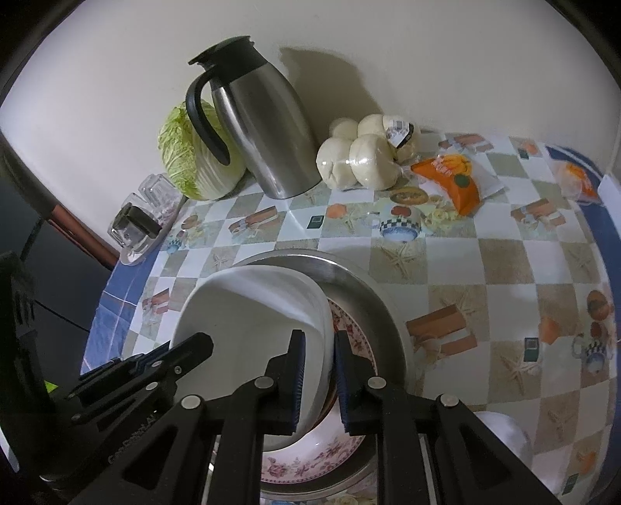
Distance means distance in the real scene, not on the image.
Straight-line distance, pixel x=375, y=168 to pixel x=441, y=197: 10 centimetres.
Of pixel x=156, y=274 and pixel x=393, y=137, the more distant from the viewpoint is pixel x=156, y=274.
The photo places pixel x=441, y=197 at a depth of 28 centimetres.
The distance from the camera to pixel x=406, y=273 is 25 centimetres.
